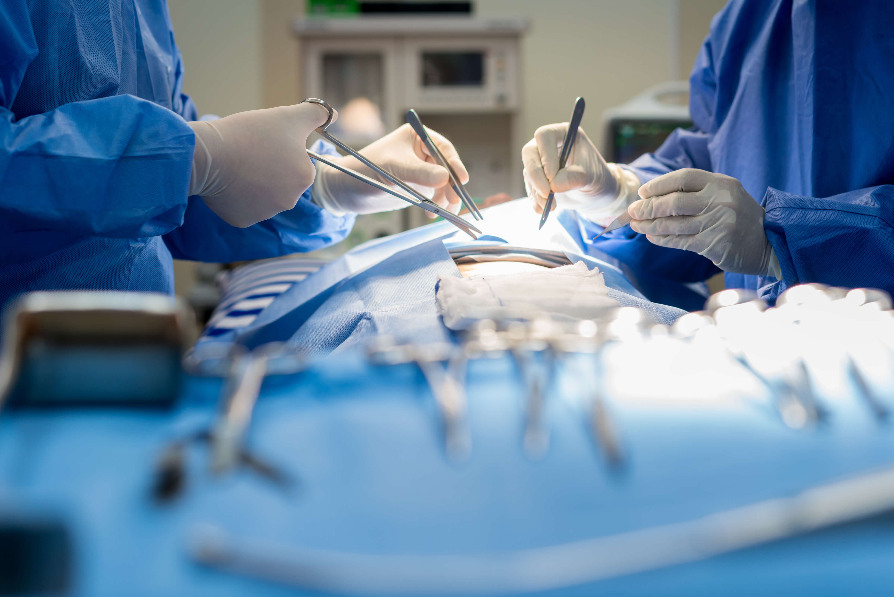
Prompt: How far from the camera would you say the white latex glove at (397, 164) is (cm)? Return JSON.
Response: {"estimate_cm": 85.8}

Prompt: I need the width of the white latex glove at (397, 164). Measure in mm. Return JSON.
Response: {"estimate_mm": 88}

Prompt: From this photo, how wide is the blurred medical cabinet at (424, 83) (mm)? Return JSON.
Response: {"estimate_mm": 636}

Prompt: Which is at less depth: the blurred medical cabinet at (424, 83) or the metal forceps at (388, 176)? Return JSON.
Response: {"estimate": "metal forceps"}

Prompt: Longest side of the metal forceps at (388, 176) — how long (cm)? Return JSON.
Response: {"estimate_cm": 23.3}

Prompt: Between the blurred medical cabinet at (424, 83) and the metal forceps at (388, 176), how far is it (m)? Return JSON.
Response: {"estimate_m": 1.206}

